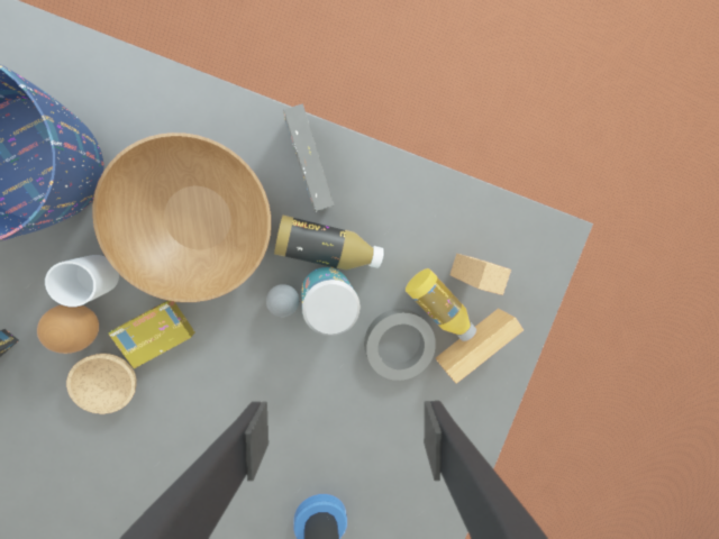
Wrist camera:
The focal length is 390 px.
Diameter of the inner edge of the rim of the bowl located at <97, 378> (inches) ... 3 in
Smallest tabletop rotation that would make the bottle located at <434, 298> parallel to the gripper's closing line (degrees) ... 47 degrees
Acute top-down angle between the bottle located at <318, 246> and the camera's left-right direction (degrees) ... 14 degrees
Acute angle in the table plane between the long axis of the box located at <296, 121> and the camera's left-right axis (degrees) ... 73 degrees
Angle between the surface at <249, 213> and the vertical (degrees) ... 47 degrees
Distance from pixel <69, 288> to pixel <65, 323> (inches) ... 2 in
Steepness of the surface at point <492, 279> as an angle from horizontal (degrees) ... 0 degrees
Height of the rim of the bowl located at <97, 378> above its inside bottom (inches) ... 1 in
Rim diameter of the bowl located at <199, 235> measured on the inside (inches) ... 8 in
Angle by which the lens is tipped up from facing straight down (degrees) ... 13 degrees
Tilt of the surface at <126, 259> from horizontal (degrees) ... 60 degrees
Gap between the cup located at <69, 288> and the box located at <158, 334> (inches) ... 2 in
